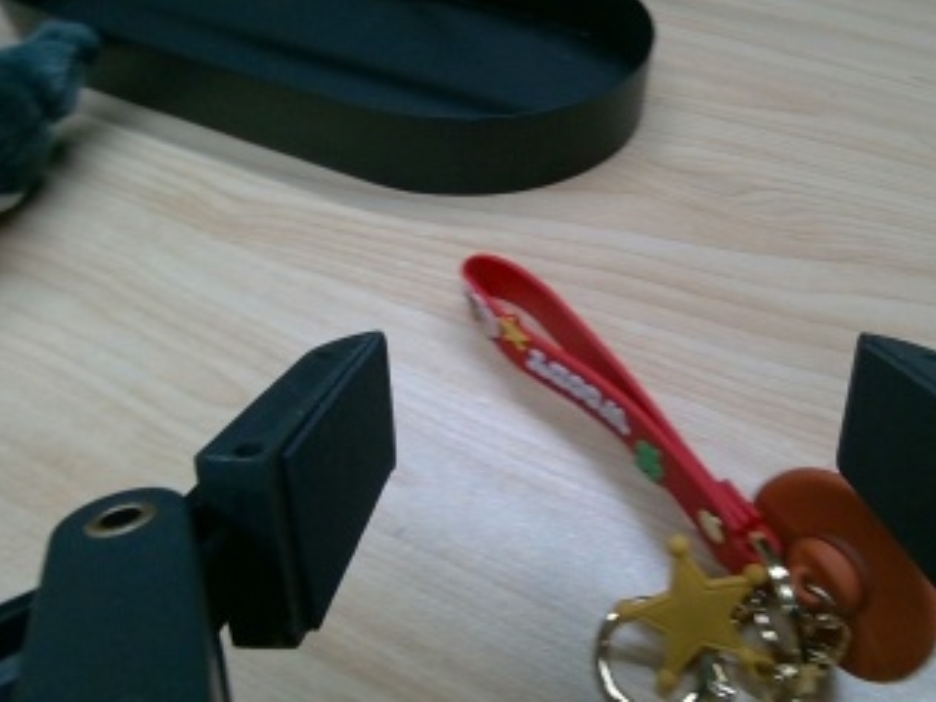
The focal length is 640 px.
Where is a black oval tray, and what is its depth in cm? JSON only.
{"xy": [435, 92], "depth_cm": 26.7}
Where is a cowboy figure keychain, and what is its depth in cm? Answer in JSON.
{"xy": [823, 606], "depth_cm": 11.7}
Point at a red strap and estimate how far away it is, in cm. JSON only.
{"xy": [567, 359], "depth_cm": 15.9}
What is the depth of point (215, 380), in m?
0.168
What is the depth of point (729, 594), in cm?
12.2
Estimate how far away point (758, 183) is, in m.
0.243
